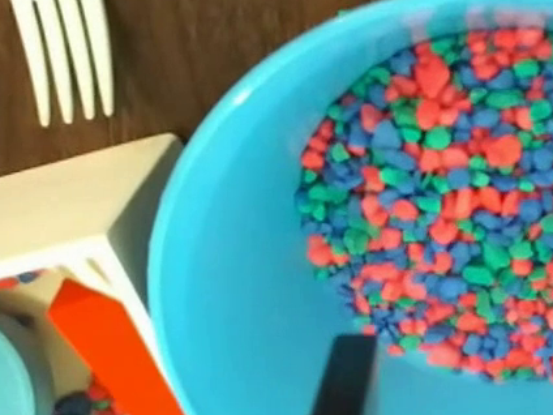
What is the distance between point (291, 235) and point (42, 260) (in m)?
0.073

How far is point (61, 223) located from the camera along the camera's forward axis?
25.5 centimetres

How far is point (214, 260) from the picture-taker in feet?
0.831

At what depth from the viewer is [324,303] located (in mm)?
299

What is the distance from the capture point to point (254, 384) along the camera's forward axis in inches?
10.62

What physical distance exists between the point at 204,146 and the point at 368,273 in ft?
0.290

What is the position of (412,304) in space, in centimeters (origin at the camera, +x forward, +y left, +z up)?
(29.5, -4.2, -3.0)

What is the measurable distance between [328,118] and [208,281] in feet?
0.185

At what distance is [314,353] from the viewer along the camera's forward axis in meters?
0.291

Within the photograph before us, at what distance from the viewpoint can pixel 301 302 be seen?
292mm

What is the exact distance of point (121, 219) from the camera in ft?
0.819

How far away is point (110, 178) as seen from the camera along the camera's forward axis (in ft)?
0.903

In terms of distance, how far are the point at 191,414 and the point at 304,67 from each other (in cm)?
9.5

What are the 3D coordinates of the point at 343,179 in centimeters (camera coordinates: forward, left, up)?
(27.3, -1.9, 0.8)

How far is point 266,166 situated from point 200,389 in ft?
0.199

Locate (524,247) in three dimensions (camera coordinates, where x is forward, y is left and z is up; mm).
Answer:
(269, -71, -11)

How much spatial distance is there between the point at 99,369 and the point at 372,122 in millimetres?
110

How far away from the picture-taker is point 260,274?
0.904ft
